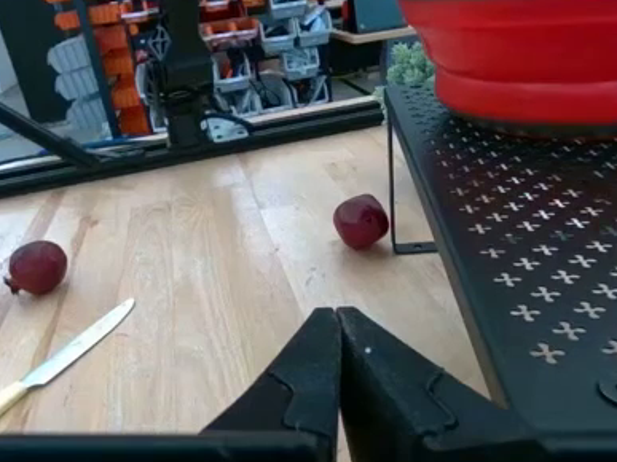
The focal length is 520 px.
[request] I want to know how far the spot at pixel x=558, y=85 is from the camera.
A. 177 cm B. 22 cm C. 44 cm D. 89 cm
[reply] B. 22 cm
[request] Which lies at a shorter distance from the camera: the spot at pixel x=514, y=155 or the spot at pixel x=474, y=285?
A. the spot at pixel x=514, y=155 B. the spot at pixel x=474, y=285
[reply] B. the spot at pixel x=474, y=285
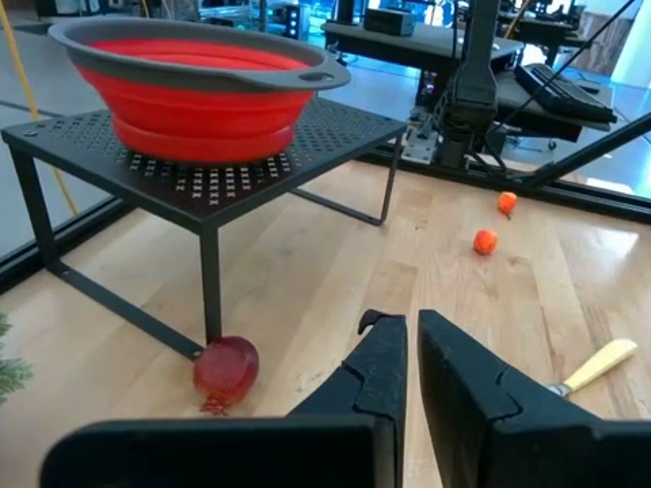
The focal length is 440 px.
[request] I want to know how far the spot at pixel x=145, y=243 is from the camera.
A. 20 cm B. 79 cm C. 32 cm D. 50 cm
[reply] D. 50 cm
[request] Which lies at a shorter distance from the camera: the spot at pixel x=239, y=195 or the spot at pixel x=57, y=58?
A. the spot at pixel x=57, y=58 B. the spot at pixel x=239, y=195
[reply] B. the spot at pixel x=239, y=195
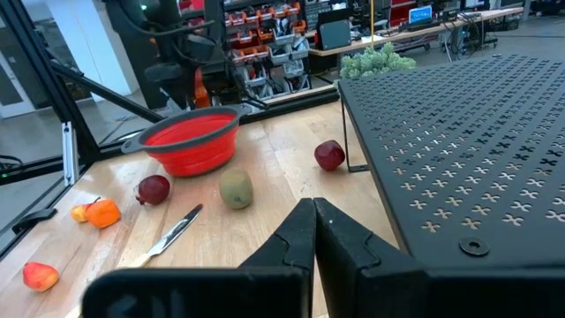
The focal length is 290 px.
[request] I want to know how far the spot at pixel x=378, y=34 is from the camera.
A. 89 cm B. 257 cm C. 151 cm D. 52 cm
[reply] B. 257 cm
[request] Which lies at a shorter distance from the camera: the spot at pixel x=310, y=13 or the spot at pixel x=448, y=91?
A. the spot at pixel x=310, y=13 B. the spot at pixel x=448, y=91
[reply] B. the spot at pixel x=448, y=91
